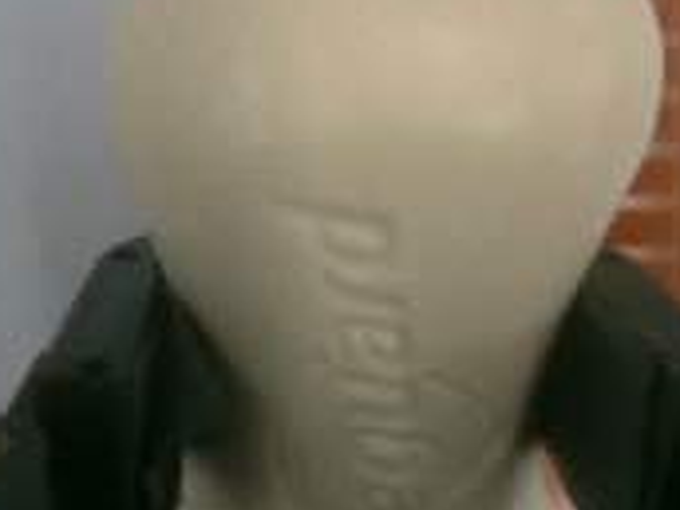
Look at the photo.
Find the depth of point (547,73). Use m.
It's 0.073 m away.

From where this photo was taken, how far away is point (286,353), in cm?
7.9 cm or so.

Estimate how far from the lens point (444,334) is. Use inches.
The depth is 3.1 in.

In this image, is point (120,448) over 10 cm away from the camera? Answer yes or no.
No.

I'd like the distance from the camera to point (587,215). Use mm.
Somewhere near 82 mm.

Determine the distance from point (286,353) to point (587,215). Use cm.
~3.1 cm

